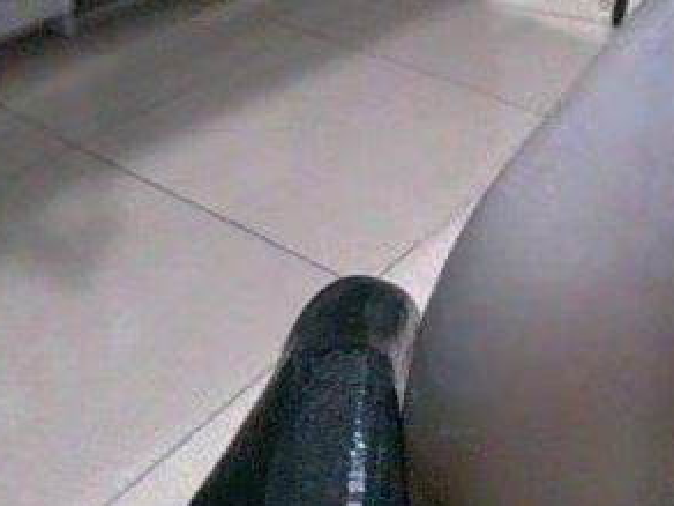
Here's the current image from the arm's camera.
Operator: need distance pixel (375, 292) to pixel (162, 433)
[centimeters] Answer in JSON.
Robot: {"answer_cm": 84.3}
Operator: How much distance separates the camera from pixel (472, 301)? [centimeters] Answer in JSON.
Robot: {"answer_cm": 6.1}
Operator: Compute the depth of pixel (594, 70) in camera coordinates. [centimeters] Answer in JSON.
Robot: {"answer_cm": 6.1}
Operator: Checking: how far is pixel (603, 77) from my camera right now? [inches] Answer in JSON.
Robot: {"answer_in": 2.3}
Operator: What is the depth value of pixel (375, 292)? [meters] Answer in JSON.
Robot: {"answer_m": 0.089}
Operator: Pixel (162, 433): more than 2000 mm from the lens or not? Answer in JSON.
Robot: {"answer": false}
